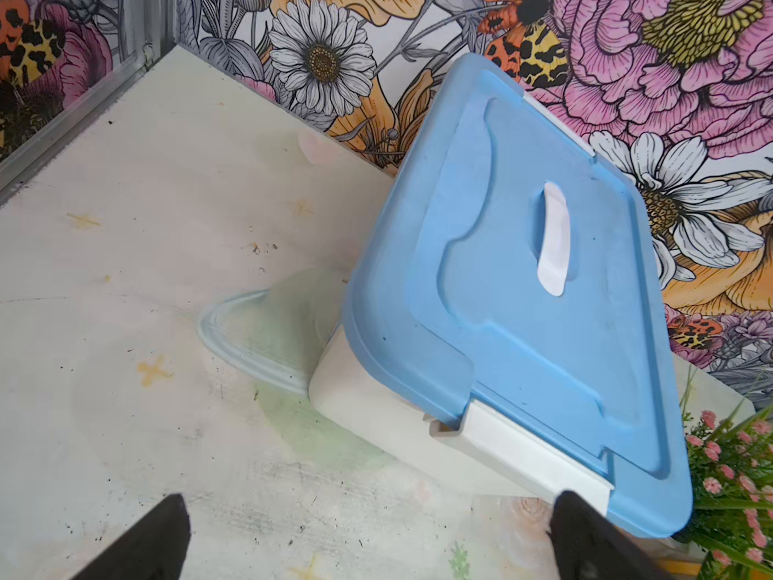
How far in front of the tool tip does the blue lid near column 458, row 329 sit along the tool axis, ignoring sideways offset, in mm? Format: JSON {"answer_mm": 107}
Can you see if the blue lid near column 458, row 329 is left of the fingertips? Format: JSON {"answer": false}
